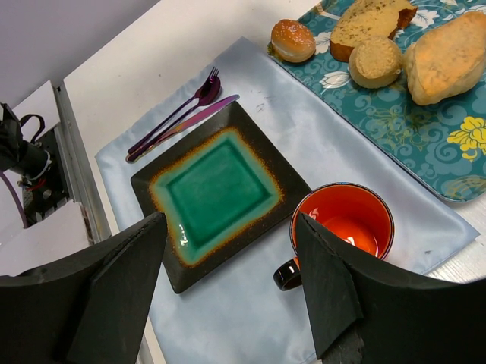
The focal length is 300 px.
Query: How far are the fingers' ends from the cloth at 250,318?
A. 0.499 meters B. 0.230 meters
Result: B
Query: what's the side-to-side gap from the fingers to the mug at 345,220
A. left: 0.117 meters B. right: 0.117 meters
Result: B
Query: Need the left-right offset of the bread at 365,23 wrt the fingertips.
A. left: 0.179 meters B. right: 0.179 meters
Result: B
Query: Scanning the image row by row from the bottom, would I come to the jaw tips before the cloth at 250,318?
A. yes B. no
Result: B
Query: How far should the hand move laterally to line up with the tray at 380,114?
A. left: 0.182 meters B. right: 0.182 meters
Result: B
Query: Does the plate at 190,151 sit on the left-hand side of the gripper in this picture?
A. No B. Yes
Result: B
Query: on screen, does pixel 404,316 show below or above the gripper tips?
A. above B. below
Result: B
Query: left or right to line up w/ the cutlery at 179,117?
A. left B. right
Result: A
